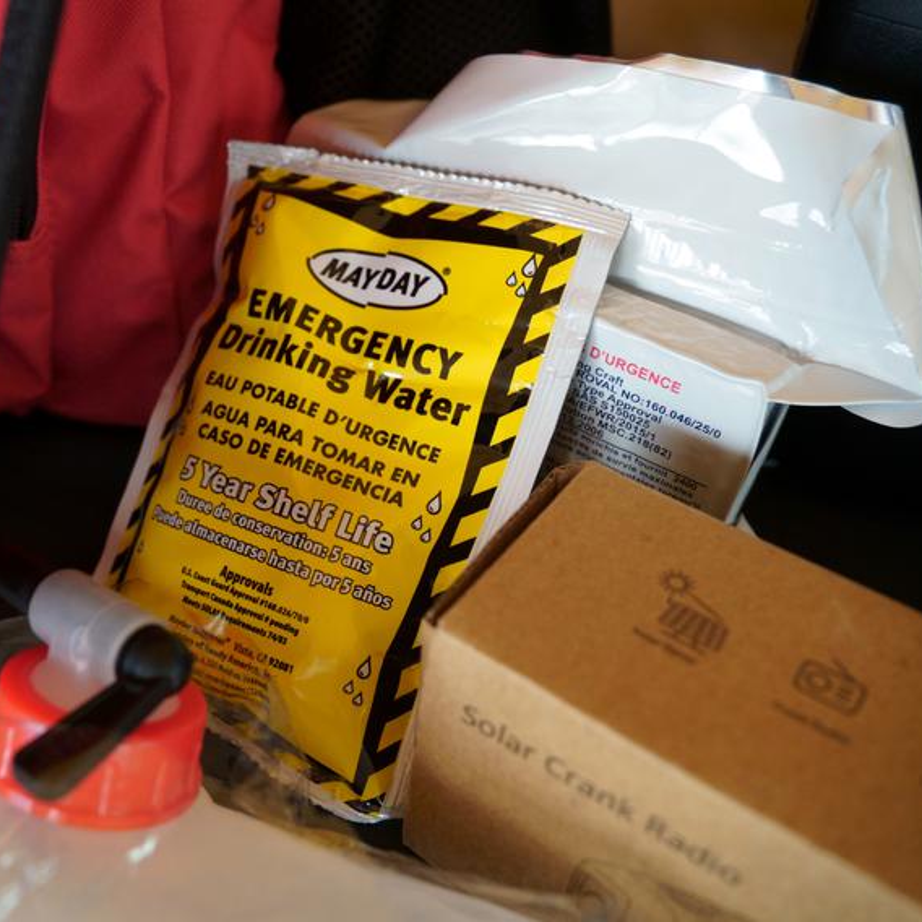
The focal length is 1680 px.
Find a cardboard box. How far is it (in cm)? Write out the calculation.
Location: (671, 403)
Edge pixels: (583, 348), (762, 461)
Apparent size = sqrt((762 - 583)^2 + (461 - 348)^2) = 212 px
Real size ≈ 5.3 cm
Depth = focal length * real size / apparent size = 1680 * 5.3 / 212 = 42.0 cm
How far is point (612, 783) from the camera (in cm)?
32.3
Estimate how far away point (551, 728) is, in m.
0.325
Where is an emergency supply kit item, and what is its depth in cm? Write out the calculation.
Location: (351, 440)
Edge pixels: (239, 737), (448, 177)
Apparent size = sqrt((448 - 239)^2 + (737 - 177)^2) = 598 px
Real size ≈ 15.4 cm
Depth = focal length * real size / apparent size = 1680 * 15.4 / 598 = 43.3 cm
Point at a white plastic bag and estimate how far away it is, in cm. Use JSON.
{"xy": [710, 202], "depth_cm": 41.4}
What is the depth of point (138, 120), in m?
0.474
